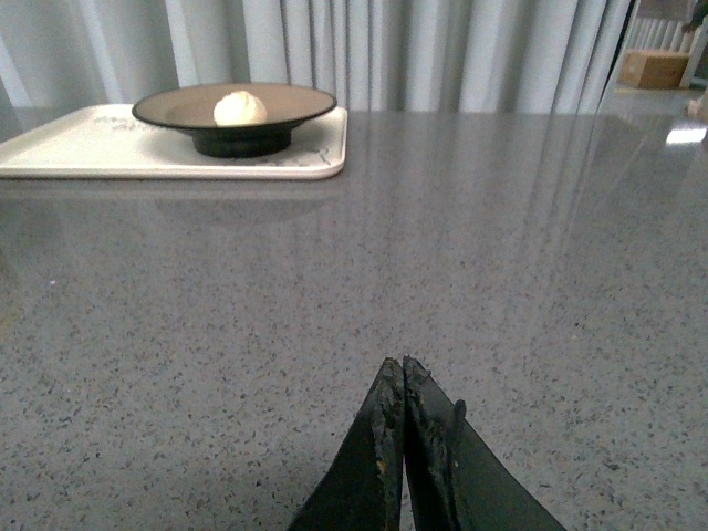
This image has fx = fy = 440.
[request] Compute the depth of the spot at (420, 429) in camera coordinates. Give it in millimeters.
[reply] Its depth is about 77 millimeters.
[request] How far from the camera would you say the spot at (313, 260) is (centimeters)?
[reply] I'd estimate 31.0 centimeters.
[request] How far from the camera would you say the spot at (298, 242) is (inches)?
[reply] About 13.0 inches from the camera.
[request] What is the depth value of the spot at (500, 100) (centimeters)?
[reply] The depth is 70.8 centimeters.
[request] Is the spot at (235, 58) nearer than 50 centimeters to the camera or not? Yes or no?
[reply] no
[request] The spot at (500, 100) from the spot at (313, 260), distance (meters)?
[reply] Approximately 0.549 meters.
